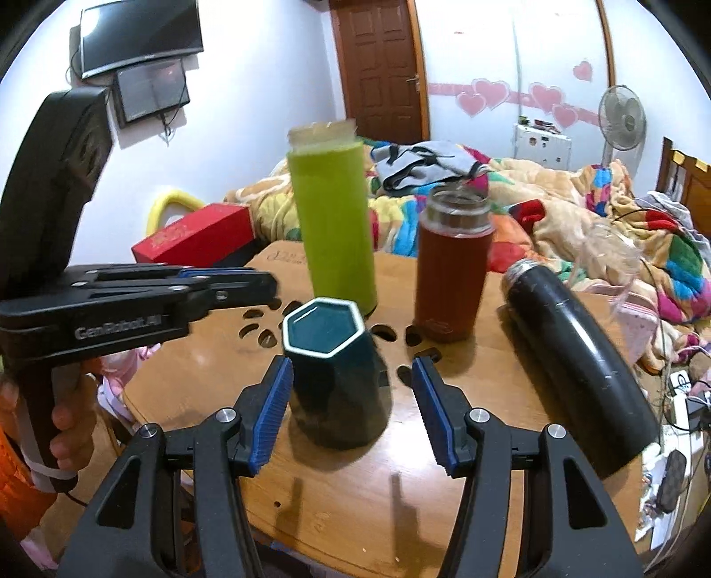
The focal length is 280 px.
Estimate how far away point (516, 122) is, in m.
1.444
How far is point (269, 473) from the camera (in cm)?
16.2
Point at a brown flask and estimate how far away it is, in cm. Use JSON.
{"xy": [450, 271], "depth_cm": 19.2}
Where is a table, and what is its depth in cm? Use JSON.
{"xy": [427, 511], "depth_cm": 13.0}
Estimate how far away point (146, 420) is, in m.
0.194
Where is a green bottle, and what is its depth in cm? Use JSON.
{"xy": [330, 222], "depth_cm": 21.0}
